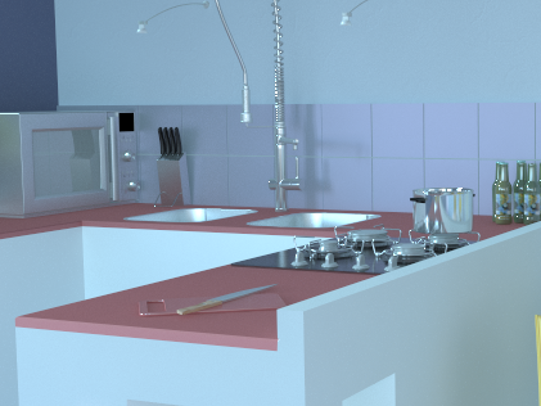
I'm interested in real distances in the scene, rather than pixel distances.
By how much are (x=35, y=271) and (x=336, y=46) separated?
49.3 inches

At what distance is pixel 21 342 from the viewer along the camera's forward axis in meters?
2.15

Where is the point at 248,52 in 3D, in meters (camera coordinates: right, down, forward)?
(-0.08, -0.54, 4.15)

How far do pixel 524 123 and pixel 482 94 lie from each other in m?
0.18

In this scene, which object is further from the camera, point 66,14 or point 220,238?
point 66,14

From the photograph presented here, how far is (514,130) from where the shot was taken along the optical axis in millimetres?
3640

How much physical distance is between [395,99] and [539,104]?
518mm

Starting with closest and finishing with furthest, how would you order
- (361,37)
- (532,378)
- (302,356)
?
(302,356) → (532,378) → (361,37)

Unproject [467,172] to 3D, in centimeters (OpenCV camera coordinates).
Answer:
(65, -10, 374)

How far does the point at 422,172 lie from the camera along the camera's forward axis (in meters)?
3.82

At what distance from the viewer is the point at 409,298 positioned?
219 cm

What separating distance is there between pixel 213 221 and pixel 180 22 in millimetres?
941

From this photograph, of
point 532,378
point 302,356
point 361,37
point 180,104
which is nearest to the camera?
point 302,356

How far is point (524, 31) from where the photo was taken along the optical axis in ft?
11.8

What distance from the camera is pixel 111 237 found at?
12.4 feet

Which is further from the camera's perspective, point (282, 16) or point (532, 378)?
point (282, 16)

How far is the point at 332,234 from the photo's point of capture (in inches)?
132

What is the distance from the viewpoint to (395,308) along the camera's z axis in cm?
214

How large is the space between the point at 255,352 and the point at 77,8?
291 centimetres

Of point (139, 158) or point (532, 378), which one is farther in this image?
point (139, 158)

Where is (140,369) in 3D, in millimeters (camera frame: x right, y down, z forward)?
(-221, 288, 2013)

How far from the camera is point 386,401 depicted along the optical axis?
85.0 inches

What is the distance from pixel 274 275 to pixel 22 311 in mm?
1321
